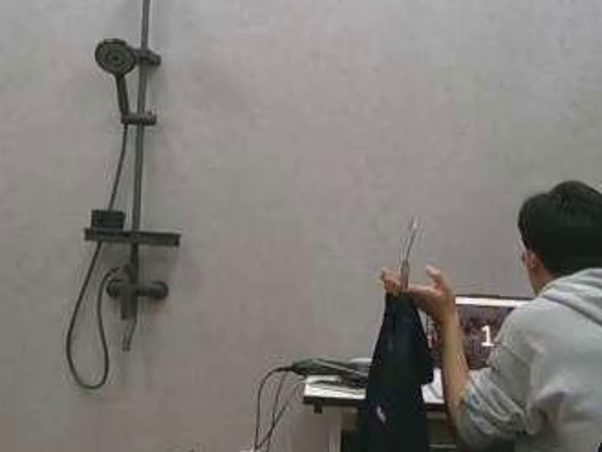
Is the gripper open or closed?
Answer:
That can't be told, because no gripper is visible in the photo.
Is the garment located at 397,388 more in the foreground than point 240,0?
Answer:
yes
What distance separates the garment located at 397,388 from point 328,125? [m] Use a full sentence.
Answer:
Going straight from the garment located at 397,388 to point 328,125 covers 1.17 metres.
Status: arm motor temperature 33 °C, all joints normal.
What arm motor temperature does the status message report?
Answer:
The reported arm motor temperature is 33 °C.
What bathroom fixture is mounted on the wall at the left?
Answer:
A dark shower set
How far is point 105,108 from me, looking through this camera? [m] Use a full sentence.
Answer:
The picture puts point 105,108 at a depth of 2.35 metres.
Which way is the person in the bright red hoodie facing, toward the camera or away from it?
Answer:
The hoodie is grey, not red, and the person wearing it is facing away from the camera.
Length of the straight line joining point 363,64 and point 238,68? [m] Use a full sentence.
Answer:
The real-world distance between point 363,64 and point 238,68 is approximately 0.39 metres.
